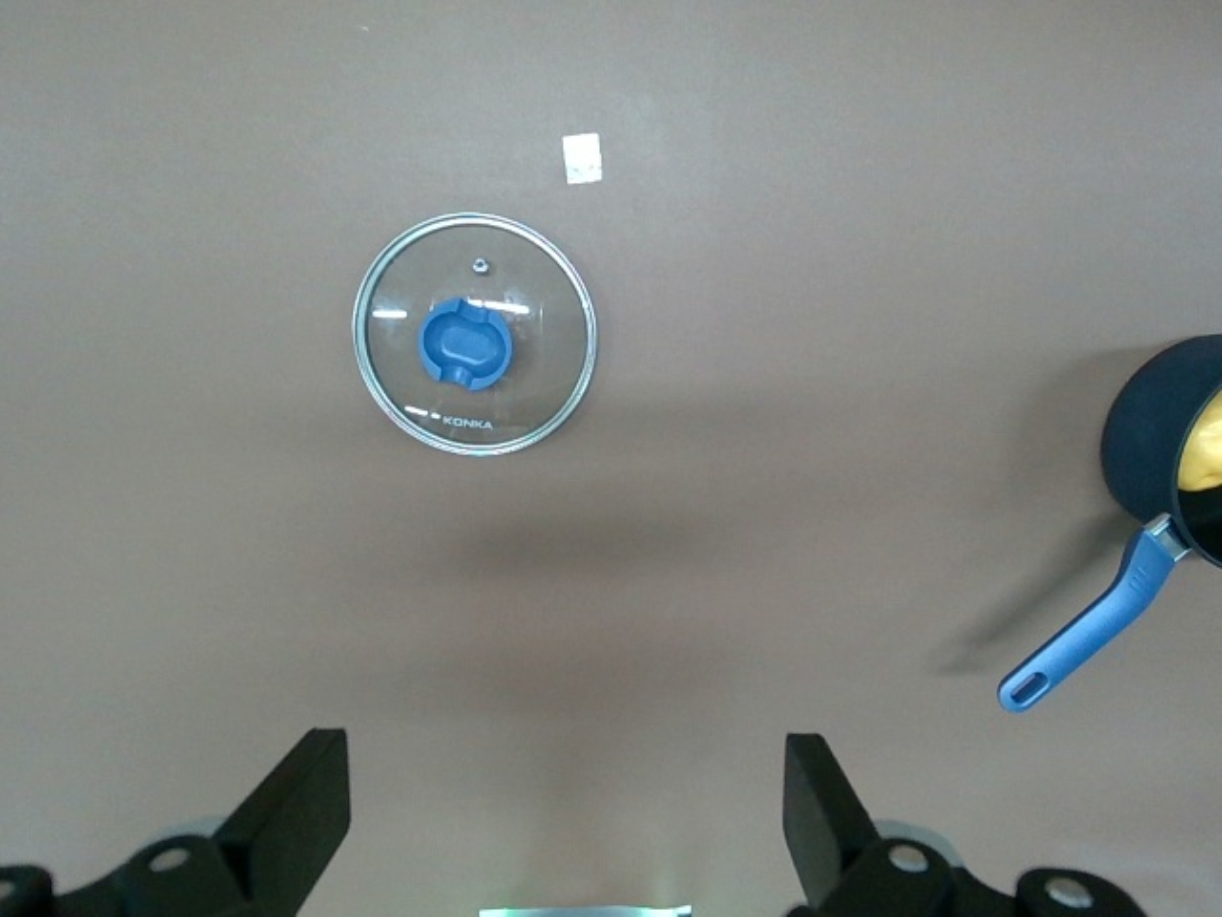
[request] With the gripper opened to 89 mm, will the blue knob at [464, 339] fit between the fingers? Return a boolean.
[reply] True
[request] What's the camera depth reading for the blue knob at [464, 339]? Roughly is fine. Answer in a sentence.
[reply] The z-distance from the camera to the blue knob at [464, 339] is 495 mm.
